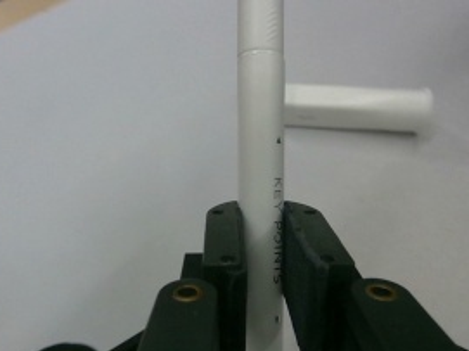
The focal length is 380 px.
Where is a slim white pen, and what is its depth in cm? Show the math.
Position in the image: (267, 229)
Endpoints: (241, 207), (281, 207)
Size in pixels = 281 - 241 = 40 px
Actual size ~ 1.0 cm
Depth = focal length * actual size / size in pixels = 380 * 1.0 / 40 = 9.5 cm
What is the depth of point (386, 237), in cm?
19.8
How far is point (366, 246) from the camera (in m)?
0.195
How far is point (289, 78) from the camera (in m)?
0.273
